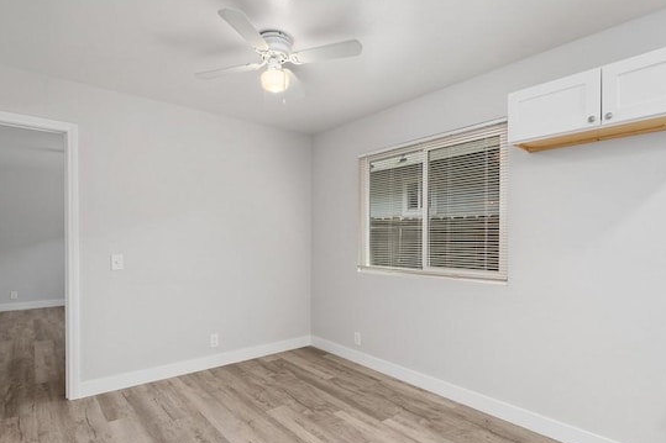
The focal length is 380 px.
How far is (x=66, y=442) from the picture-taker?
2369mm

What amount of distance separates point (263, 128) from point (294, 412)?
114 inches

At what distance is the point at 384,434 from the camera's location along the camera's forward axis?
250 cm

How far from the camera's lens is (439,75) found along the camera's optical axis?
2991mm

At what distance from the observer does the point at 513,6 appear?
7.01 feet

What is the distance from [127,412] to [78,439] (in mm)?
407

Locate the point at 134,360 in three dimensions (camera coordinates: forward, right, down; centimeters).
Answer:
(333, -178, 125)

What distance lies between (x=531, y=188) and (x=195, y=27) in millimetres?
2396

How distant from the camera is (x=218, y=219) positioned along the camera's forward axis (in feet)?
12.8

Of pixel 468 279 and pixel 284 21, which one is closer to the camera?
pixel 284 21

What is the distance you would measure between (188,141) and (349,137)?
1638 mm

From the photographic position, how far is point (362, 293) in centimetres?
394

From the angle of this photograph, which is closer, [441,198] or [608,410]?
[608,410]

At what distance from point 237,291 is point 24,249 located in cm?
558

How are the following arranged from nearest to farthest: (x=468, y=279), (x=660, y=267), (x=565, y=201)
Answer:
1. (x=660, y=267)
2. (x=565, y=201)
3. (x=468, y=279)

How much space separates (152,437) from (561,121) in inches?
126

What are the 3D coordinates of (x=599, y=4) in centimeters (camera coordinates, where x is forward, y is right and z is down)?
(212, 142, -116)

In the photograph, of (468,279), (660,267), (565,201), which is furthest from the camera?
(468,279)

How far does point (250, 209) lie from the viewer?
413cm

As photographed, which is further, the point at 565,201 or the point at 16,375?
the point at 16,375

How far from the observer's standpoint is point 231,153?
13.1 ft

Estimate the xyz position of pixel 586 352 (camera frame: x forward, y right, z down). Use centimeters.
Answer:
(238, 157, 81)

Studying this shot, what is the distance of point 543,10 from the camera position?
2173mm
